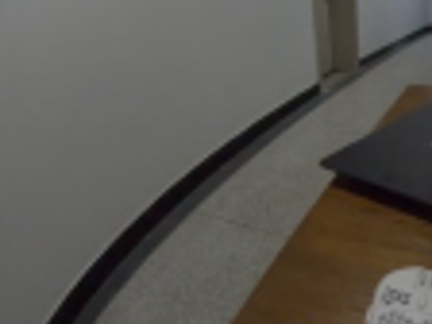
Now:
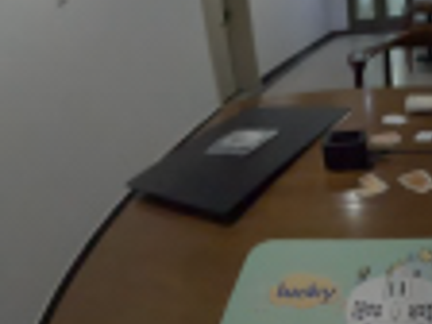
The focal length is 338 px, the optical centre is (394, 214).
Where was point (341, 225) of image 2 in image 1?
out of view
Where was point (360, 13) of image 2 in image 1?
out of view
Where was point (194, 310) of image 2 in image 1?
out of view
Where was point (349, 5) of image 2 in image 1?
out of view
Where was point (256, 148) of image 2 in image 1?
out of view
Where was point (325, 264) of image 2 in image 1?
out of view
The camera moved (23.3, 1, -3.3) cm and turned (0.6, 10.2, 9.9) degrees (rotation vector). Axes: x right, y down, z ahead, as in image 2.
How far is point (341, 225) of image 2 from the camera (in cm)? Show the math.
Same point in image 1: out of view, so can't triangulate
Depth ≈ 30.3 cm
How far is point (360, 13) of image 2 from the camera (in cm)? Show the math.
Same point in image 1: out of view, so can't triangulate
Depth ≈ 613.7 cm
